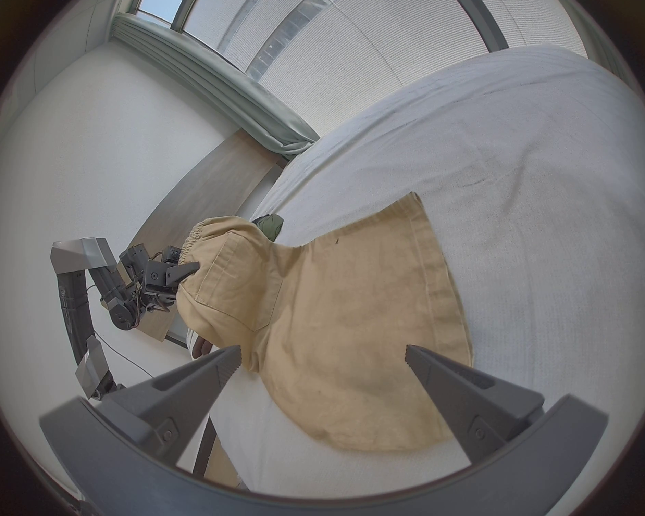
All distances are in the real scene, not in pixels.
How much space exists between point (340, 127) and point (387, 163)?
32.25 inches

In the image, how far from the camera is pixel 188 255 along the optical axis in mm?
226

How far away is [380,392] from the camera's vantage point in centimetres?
12.4

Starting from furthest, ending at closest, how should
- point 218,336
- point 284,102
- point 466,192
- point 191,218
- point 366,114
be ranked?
point 284,102 > point 191,218 > point 366,114 > point 218,336 > point 466,192

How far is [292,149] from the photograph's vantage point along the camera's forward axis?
117.0 centimetres

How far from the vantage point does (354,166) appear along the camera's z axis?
1.334ft

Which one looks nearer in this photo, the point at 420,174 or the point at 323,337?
the point at 323,337

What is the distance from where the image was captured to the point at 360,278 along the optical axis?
213mm

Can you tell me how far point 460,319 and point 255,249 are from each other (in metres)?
0.28

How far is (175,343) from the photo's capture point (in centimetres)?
69.6

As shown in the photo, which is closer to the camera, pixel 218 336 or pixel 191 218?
pixel 218 336

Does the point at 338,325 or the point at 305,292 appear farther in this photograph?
the point at 305,292

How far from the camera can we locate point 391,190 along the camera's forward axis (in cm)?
26.0

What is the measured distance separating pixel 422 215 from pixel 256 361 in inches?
11.85

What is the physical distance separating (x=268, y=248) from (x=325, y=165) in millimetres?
411

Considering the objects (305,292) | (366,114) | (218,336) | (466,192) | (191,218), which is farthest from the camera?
(191,218)

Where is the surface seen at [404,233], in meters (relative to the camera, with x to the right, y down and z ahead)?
(0.098, -0.029, 0.199)

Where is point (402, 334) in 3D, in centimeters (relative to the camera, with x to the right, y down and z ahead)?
(7.1, 6.8, 14.2)

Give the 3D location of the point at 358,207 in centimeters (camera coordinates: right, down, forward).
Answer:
(6.2, -8.6, 29.7)

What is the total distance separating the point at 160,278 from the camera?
8.12 inches

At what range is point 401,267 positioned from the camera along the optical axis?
179 millimetres

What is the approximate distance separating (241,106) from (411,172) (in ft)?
4.38

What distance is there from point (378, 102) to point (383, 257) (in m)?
1.01
